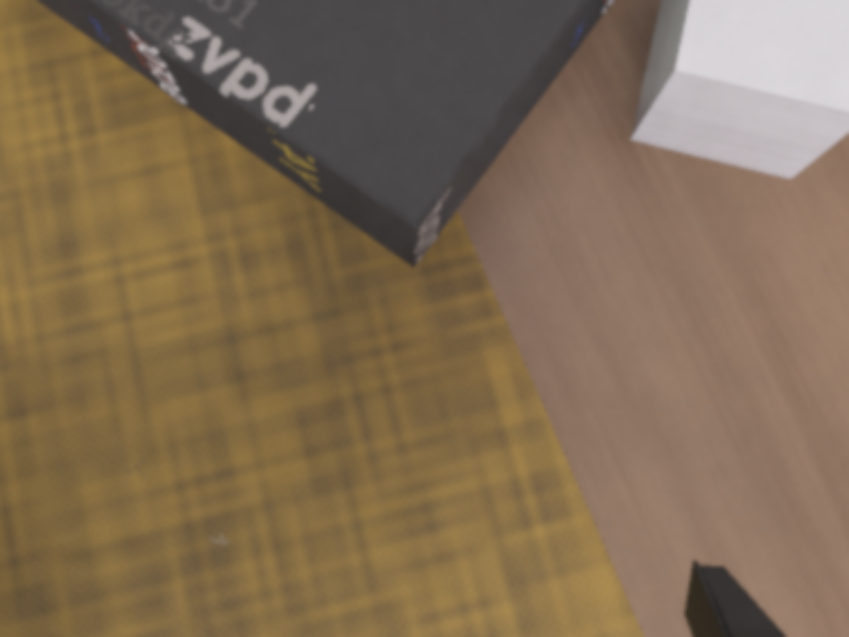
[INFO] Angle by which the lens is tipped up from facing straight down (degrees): 10
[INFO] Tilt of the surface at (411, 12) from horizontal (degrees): 0
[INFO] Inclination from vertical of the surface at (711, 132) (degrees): 0
